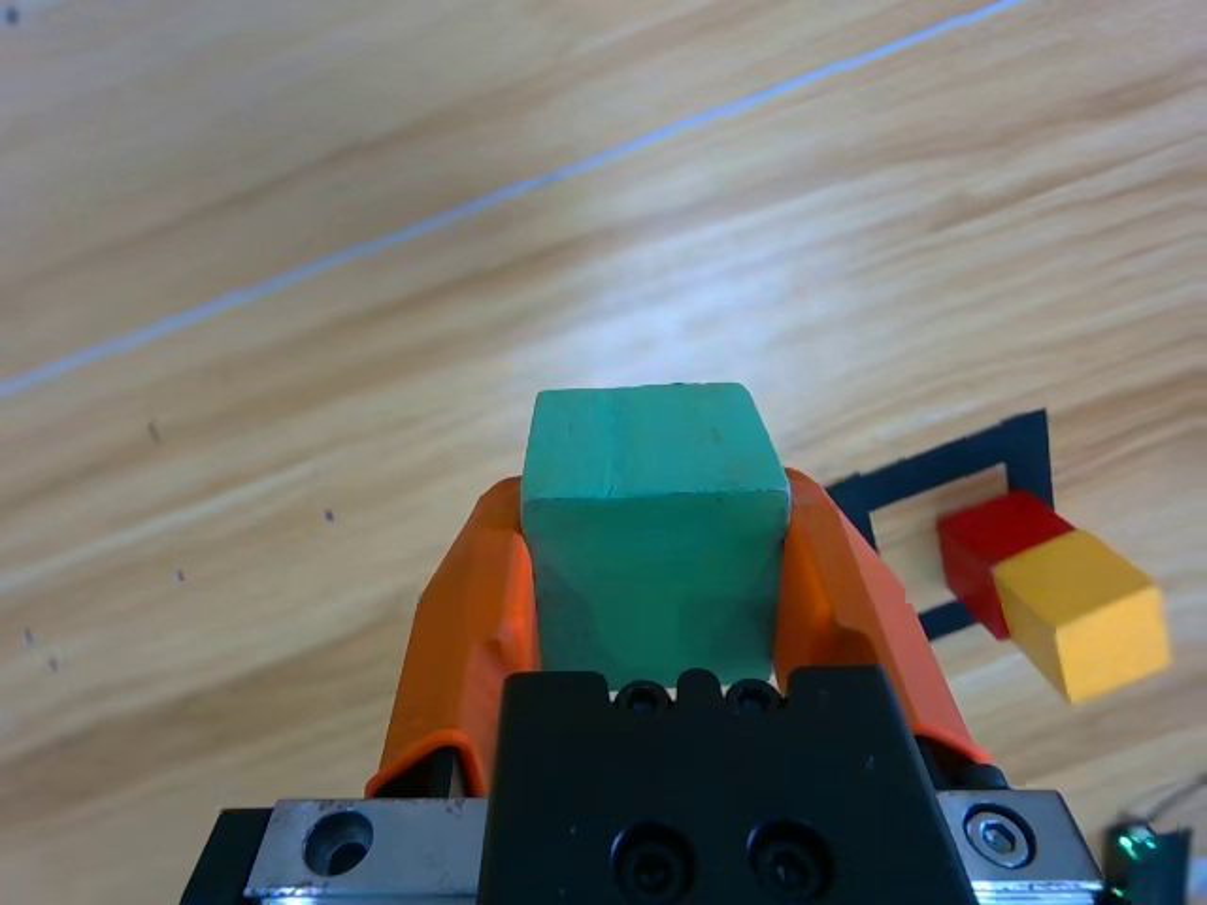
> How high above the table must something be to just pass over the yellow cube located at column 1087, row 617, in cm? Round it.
8 cm
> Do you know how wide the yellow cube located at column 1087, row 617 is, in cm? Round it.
5 cm
